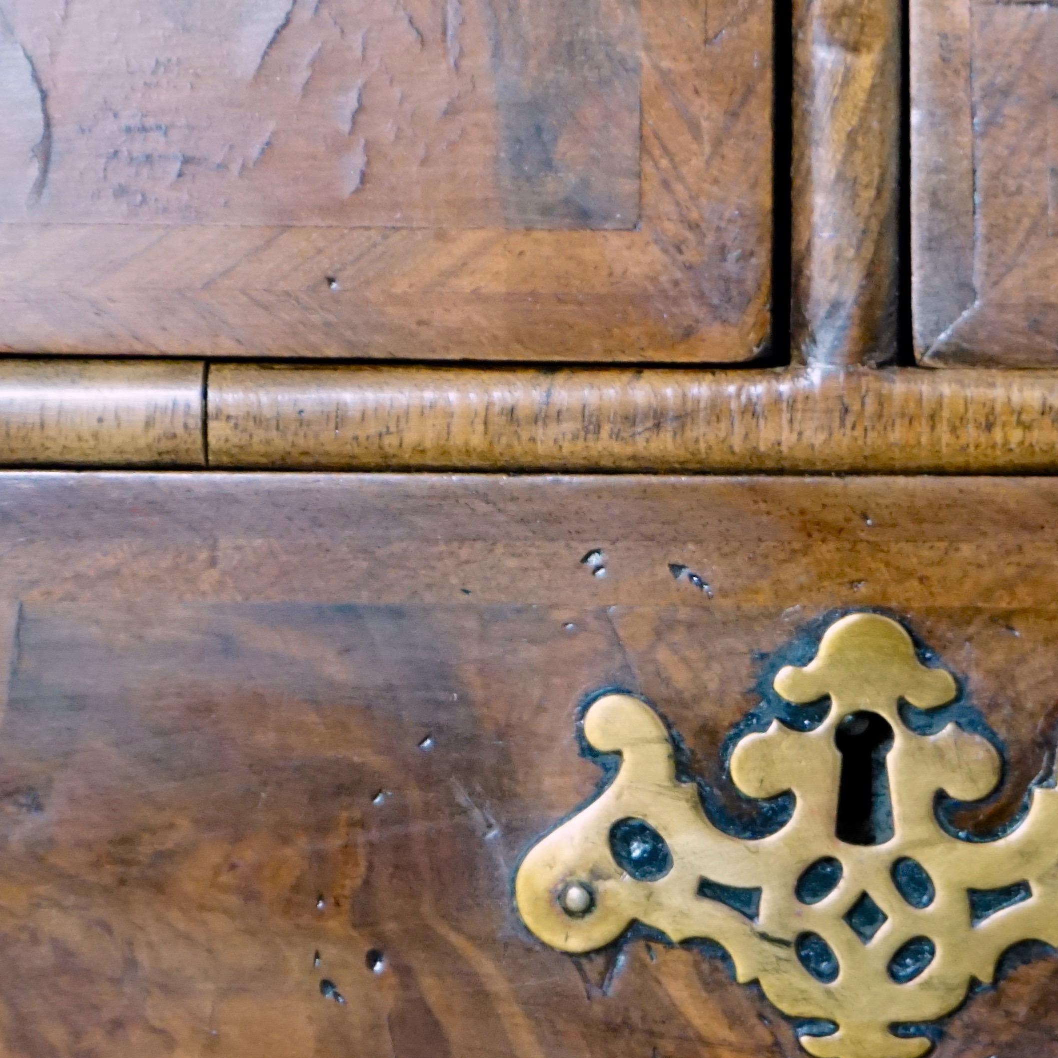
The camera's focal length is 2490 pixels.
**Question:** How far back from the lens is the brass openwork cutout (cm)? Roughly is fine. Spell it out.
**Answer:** Thirty-two centimetres.

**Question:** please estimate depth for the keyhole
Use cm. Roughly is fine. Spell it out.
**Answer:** Thirty-two centimetres.

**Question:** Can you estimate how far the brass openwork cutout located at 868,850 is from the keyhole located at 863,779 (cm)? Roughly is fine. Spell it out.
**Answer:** One centimetre.

